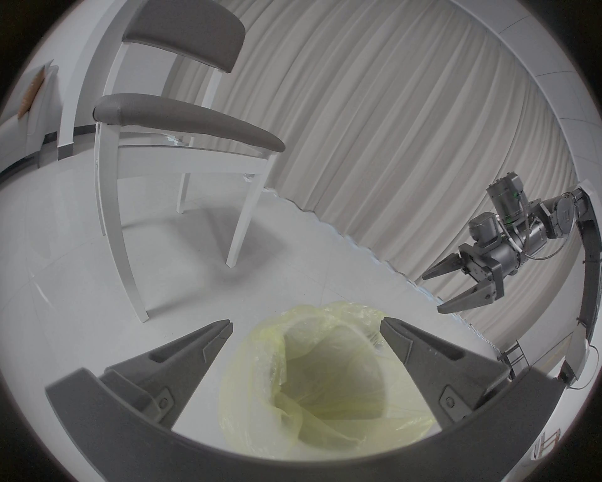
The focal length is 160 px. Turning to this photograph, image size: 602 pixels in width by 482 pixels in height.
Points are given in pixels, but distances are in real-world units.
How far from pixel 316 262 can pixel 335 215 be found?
24.17 inches

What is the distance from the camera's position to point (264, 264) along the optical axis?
2.187 feet

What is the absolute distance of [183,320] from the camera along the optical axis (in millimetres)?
343

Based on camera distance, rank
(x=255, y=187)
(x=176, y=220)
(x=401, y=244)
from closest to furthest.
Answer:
(x=255, y=187)
(x=176, y=220)
(x=401, y=244)

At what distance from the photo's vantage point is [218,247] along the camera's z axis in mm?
610

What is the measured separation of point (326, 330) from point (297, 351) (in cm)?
6.4

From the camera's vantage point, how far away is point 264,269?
643 millimetres

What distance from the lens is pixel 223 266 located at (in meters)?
0.55

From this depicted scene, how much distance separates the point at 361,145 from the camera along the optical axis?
107.4cm

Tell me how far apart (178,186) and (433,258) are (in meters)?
1.97

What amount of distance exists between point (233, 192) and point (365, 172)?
38.79 inches

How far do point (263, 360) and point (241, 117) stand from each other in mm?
1683

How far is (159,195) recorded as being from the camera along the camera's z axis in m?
0.64

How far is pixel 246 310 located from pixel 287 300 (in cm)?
16.4

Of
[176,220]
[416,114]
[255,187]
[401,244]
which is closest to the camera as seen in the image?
[255,187]

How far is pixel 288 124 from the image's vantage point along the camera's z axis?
110.1 centimetres

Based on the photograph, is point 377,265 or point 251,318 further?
point 377,265

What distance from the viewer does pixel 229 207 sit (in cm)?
87.5

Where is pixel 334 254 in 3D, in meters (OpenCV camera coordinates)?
(0.218, 0.084, 1.041)

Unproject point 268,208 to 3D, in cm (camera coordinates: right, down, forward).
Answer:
(-22.0, -22.8, 109.8)

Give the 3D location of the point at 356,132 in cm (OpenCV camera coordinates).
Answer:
(42.6, -82.7, 105.3)

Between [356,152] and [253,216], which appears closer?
[253,216]
